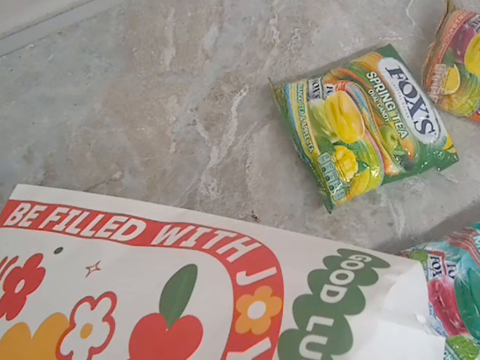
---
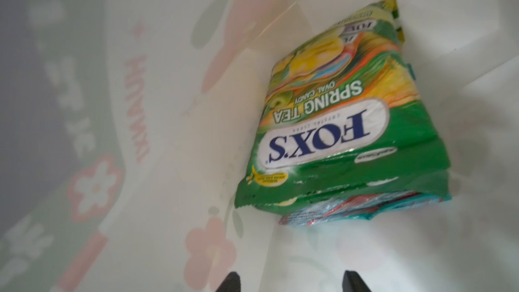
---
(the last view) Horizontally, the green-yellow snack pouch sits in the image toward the right.
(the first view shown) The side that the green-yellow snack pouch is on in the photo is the right.
